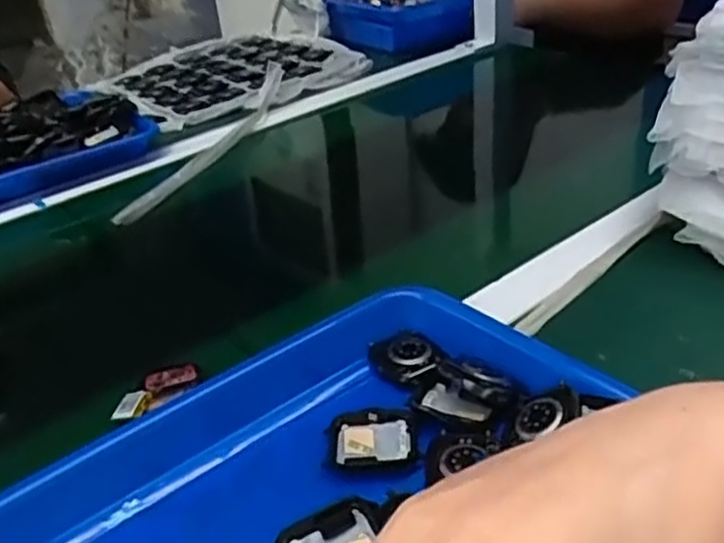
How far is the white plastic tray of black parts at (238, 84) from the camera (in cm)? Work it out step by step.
Edge pixels: (86, 88), (371, 61)
Actual size: about 37.5 cm
Size in pixels = sqrt((371 - 86)^2 + (88 - 61)^2) = 286 px
Focal length: about 750 px
Distance = focal length * actual size / size in pixels = 750 * 37.5 / 286 = 98.3 cm
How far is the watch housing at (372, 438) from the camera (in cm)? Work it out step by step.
Edge pixels: (329, 438), (416, 438)
Actual size: about 4.3 cm
Size in pixels = 416 - 329 = 87 px
Distance = focal length * actual size / size in pixels = 750 * 4.3 / 87 = 37.1 cm
